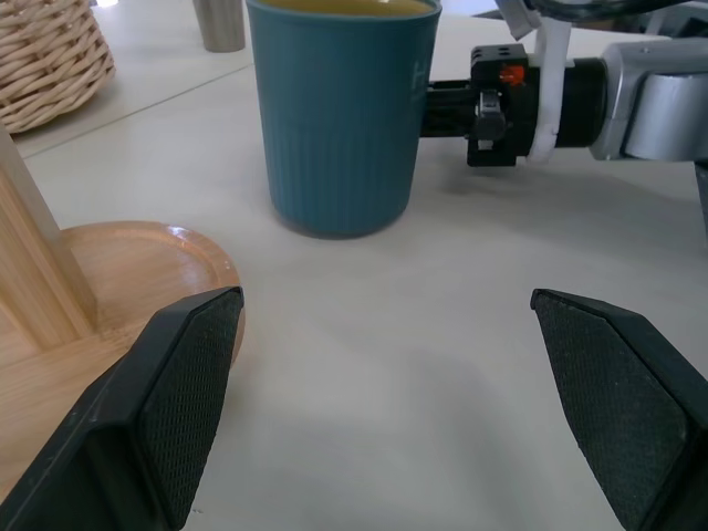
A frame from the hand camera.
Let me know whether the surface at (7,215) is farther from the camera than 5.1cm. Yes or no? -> Yes
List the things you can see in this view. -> I can see a teal cup with a yellow inside, a wicker basket, a round-edged wooden object with an upright, a metallic container, part of another robotic device, and two black gripper fingers over a white table.
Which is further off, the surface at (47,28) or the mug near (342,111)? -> The surface at (47,28)
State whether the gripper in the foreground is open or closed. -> The gripper is open.
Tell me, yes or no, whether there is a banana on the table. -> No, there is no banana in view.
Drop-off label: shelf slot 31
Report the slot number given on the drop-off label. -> The drop-off label gives slot 31.
